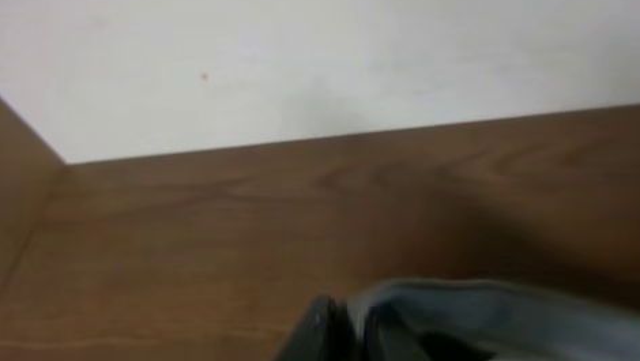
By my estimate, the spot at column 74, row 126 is 819 millimetres from the camera.
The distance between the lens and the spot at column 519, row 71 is 673 millimetres.
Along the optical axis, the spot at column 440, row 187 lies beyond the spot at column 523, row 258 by 98 millimetres.
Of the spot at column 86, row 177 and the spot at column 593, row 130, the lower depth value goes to the spot at column 593, row 130.
